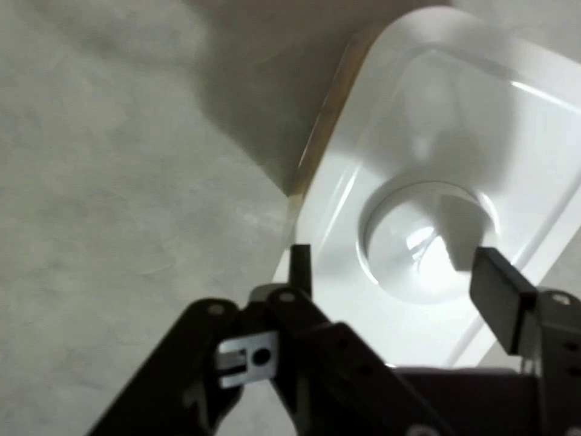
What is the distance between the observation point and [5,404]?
0.48 meters

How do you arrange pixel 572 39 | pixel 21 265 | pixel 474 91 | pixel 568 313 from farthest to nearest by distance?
pixel 21 265 > pixel 572 39 > pixel 474 91 > pixel 568 313

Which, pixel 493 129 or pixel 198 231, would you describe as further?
pixel 198 231

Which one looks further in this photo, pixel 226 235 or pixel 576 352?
pixel 226 235

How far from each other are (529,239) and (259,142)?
0.21 metres

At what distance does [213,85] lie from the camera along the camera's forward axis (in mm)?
324

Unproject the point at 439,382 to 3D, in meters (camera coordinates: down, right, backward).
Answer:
(0.034, 0.031, -0.091)

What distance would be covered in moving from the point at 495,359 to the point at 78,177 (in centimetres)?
40.7

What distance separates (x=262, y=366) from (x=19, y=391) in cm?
46.0

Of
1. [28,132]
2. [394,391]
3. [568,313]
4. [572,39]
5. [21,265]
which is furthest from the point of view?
[21,265]

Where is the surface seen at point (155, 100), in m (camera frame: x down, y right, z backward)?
(-0.086, -0.098, -0.331)

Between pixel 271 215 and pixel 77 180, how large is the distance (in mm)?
155

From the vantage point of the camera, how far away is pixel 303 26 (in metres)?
0.30

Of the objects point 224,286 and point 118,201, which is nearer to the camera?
point 118,201

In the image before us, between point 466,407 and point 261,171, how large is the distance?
282mm

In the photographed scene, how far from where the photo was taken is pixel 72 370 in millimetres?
451

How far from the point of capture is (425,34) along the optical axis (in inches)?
6.23

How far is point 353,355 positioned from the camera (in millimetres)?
91

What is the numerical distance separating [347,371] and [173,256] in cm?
32.3

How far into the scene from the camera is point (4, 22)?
1.031 ft

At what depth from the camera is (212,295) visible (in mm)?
413

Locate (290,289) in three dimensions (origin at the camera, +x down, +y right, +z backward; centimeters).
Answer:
(2.0, 0.0, -12.5)

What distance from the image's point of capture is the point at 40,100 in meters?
0.34
